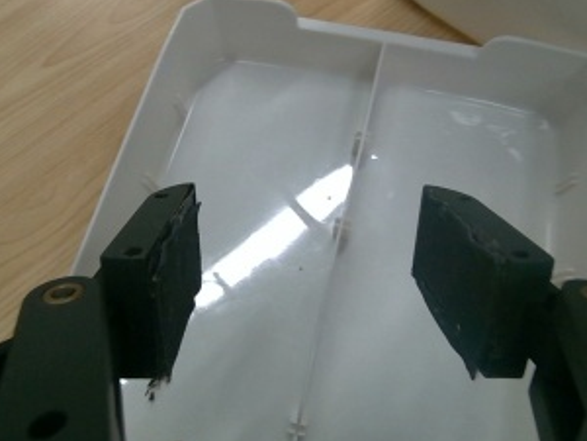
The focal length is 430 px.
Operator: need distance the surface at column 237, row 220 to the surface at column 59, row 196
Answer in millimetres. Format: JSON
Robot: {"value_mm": 81}
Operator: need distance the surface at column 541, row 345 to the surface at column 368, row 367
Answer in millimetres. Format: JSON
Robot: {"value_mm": 92}
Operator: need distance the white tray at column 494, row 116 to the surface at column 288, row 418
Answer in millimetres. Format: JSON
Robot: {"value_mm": 155}
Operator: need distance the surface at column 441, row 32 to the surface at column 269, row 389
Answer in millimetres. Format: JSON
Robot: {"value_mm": 182}
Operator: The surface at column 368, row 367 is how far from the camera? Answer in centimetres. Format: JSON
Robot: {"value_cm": 16.0}
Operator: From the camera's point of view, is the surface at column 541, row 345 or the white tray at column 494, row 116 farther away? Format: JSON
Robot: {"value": "white tray at column 494, row 116"}
